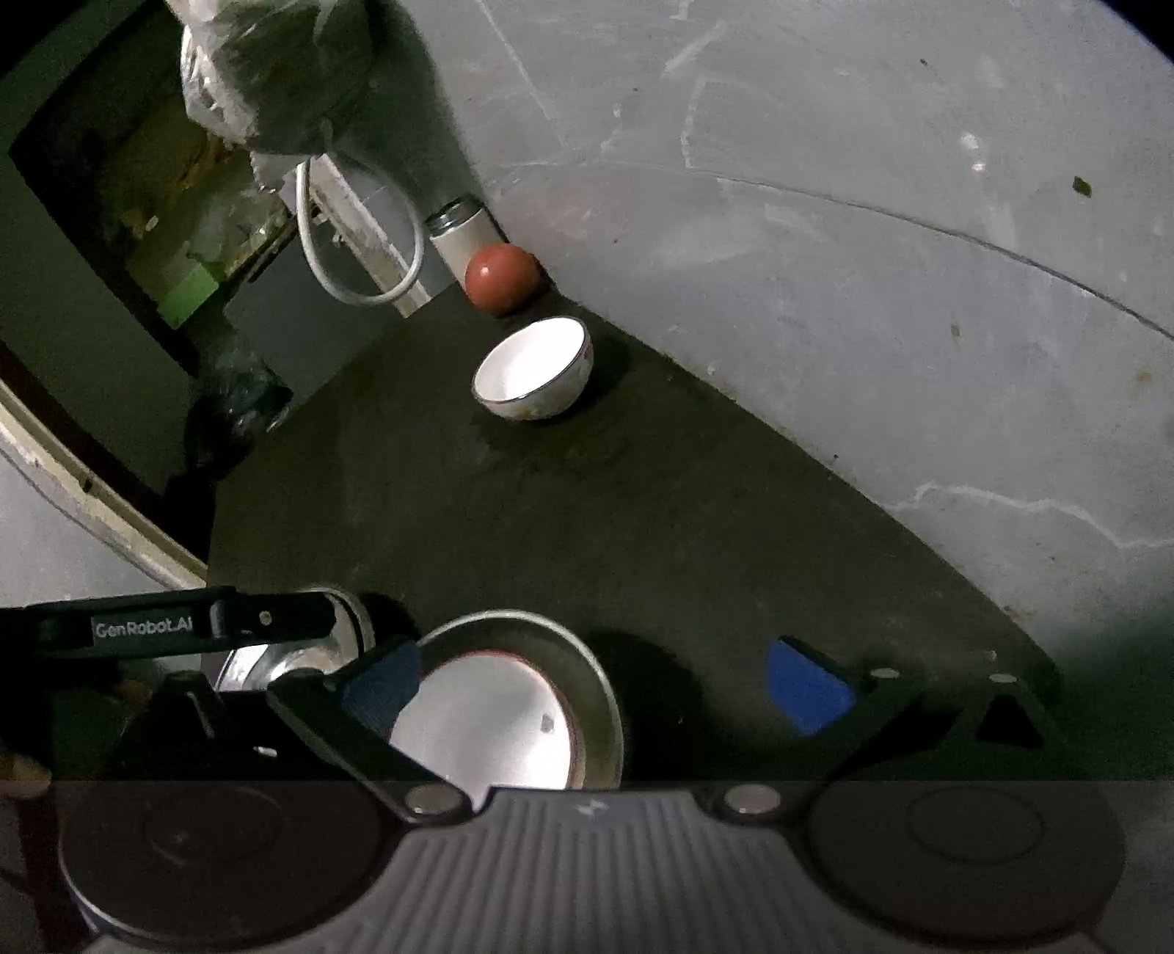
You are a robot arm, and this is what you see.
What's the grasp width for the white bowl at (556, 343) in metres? 0.086 meters.
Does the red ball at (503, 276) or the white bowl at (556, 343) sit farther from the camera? The red ball.
